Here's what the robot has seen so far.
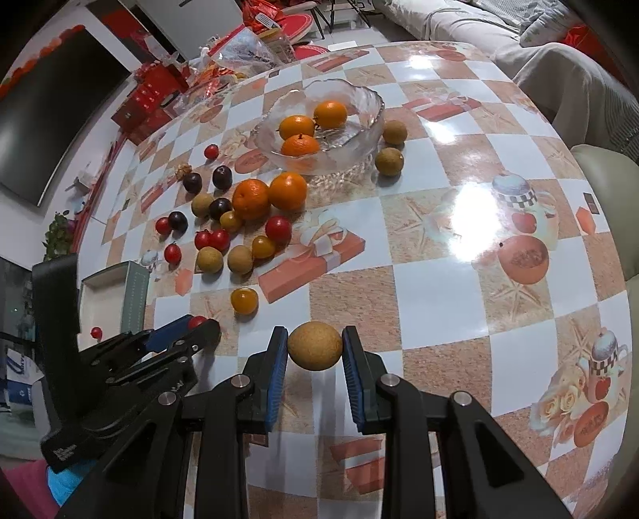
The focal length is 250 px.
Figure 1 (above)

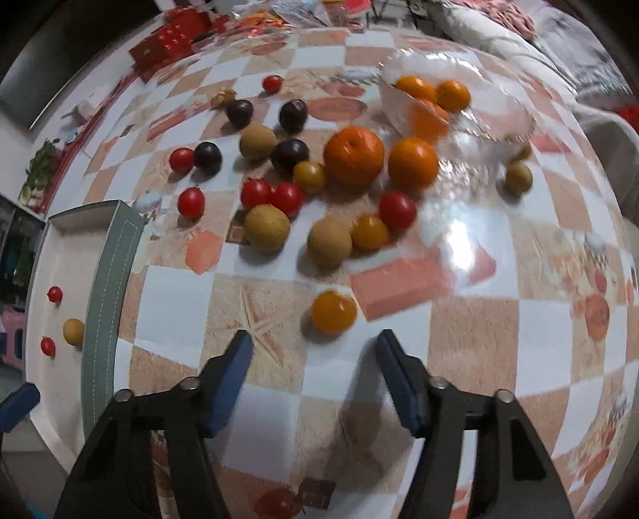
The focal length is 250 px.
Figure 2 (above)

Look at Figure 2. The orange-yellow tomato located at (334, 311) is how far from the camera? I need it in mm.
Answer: Around 114 millimeters.
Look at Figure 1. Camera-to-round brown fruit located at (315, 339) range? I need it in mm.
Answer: It's about 109 millimeters away.
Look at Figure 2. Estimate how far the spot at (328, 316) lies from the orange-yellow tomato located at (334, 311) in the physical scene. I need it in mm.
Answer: approx 3 millimeters
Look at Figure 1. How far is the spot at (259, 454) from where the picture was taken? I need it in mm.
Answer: The spot at (259, 454) sits about 161 millimeters away.
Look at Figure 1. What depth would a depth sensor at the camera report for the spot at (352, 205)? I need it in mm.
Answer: Around 205 millimeters.
